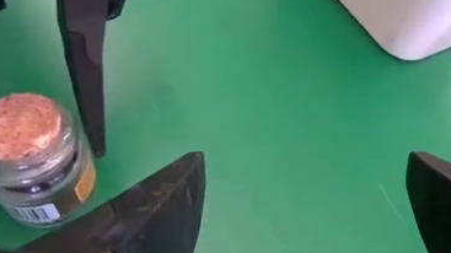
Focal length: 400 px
Is moving up or moving down in the wrist cam view what aims the gripper at the orange label at (85, 187)? To point straight at the orange label at (85, 187), the robot's hand shifts in its camera picture down.
would 0.09 m of forward travel leave the gripper short of the cork-coloured lid at (16, 125) no
how far is the small spice jar at (30, 155) away from the gripper tips
A rough figure will do. The small spice jar at (30, 155) lies roughly 0.10 m from the fingertips.
